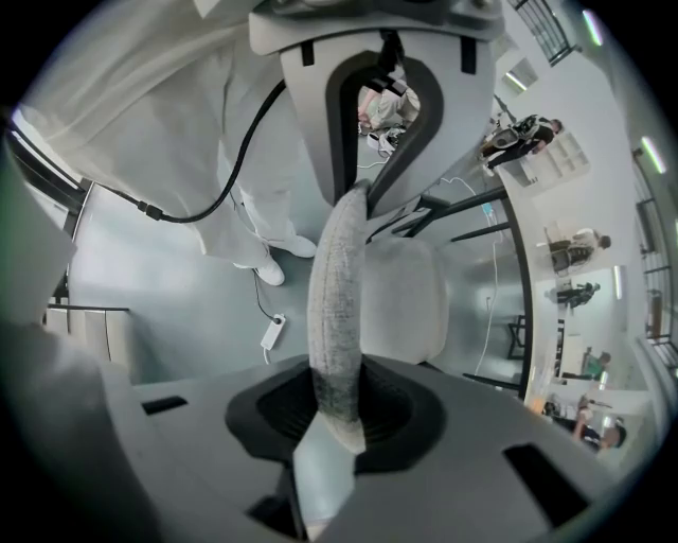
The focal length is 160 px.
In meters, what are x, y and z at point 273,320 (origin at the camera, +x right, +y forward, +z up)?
(-0.340, 0.760, -0.237)

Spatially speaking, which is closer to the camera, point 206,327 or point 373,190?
point 373,190

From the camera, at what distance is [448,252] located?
1258 millimetres

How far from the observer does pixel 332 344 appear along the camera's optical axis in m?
0.07

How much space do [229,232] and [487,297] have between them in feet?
6.93

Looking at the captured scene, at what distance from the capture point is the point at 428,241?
4.019ft

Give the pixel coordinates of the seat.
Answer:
[409, 297]

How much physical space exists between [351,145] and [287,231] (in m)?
0.70

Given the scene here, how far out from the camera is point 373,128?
3.938 ft

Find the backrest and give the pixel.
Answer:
(341, 285)

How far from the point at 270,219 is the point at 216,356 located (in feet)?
2.57

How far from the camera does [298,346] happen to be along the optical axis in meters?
0.80

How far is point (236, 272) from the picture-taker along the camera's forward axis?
0.79m

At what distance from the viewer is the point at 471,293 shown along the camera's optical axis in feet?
4.14

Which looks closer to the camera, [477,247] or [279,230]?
[279,230]

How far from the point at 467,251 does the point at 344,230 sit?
1754 millimetres

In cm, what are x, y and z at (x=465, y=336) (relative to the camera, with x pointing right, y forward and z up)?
(113.4, 118.4, -57.0)

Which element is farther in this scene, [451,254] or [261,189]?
[451,254]

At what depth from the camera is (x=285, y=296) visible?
2.737 feet
